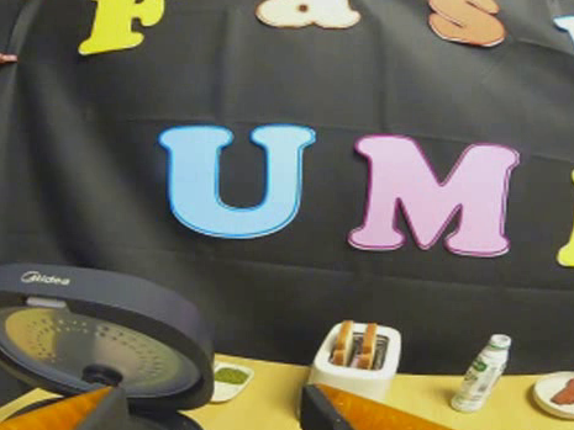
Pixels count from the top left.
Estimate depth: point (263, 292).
Around 84.5 cm.

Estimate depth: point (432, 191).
Around 76.3 cm.

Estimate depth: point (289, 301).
Around 83.9 cm.

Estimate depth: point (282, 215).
Around 83.1 cm.

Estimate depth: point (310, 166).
Around 80.6 cm.

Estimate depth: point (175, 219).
Around 84.8 cm.

